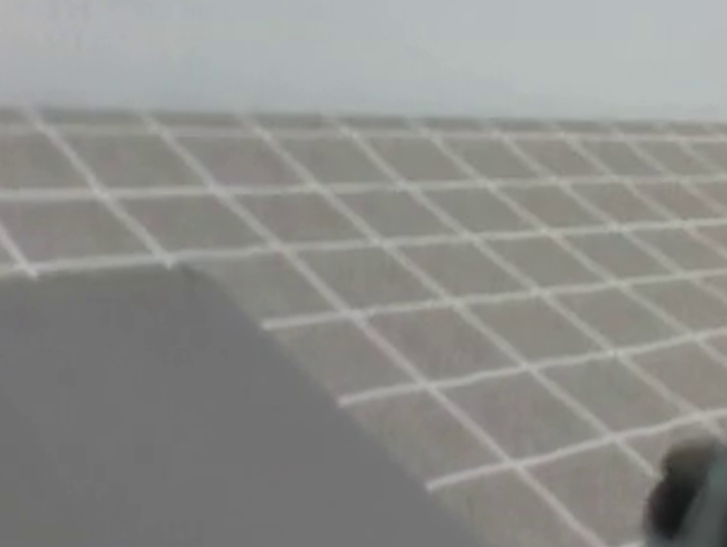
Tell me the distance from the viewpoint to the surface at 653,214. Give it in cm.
63.1

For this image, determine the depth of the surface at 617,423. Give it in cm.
45.3

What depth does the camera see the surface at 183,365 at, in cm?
39.4

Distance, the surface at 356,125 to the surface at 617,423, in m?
0.203

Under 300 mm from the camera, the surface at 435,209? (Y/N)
N

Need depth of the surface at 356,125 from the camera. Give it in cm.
60.4

